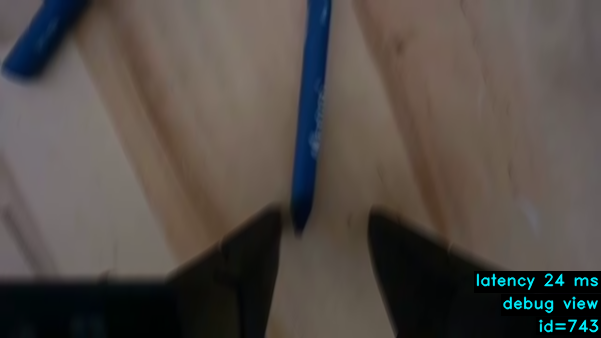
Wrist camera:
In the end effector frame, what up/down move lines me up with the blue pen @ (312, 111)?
The blue pen @ (312, 111) is 3.9 centimeters up.
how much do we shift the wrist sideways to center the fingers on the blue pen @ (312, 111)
I'd say 0.7 centimeters left.
